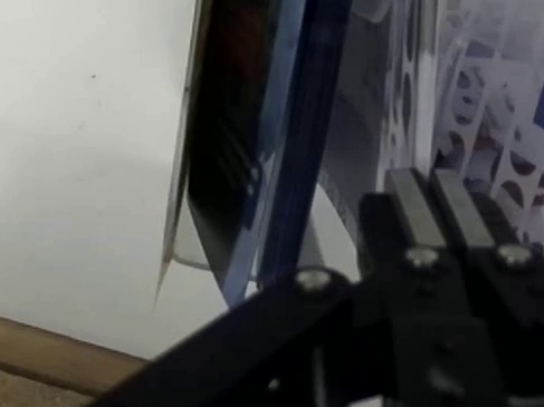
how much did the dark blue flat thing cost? can't tell from the photo
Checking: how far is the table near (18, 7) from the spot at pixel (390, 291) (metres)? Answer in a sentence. It's about 0.297m.
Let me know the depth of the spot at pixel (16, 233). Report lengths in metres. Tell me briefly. 0.404m, roughly.
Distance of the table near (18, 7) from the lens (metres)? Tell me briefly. About 0.357m.
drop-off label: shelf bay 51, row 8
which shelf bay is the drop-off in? bay 51
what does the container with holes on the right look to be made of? clear or whitish plastic
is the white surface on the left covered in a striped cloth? no
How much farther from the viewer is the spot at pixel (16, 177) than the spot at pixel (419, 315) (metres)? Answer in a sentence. The spot at pixel (16, 177) is farther by 0.282m.
